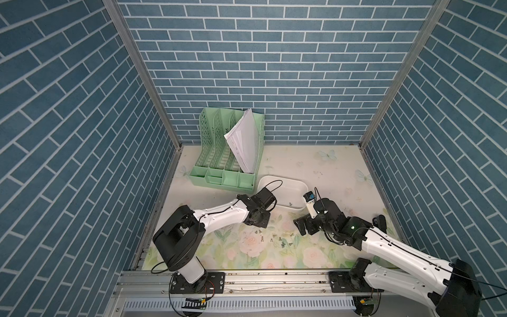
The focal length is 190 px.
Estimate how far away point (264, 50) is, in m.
0.836
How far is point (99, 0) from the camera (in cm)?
68.3
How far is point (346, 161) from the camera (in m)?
1.162
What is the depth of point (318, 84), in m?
0.960
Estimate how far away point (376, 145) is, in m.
1.151
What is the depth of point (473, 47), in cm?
61.4
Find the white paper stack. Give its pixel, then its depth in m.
(242, 139), 0.923 m
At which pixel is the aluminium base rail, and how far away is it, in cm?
(248, 293), 73.3 cm
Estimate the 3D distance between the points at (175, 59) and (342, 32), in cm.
72.0
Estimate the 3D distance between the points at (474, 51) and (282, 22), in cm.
63.7
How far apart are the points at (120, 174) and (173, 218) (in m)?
0.455
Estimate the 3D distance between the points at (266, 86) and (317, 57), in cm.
26.7
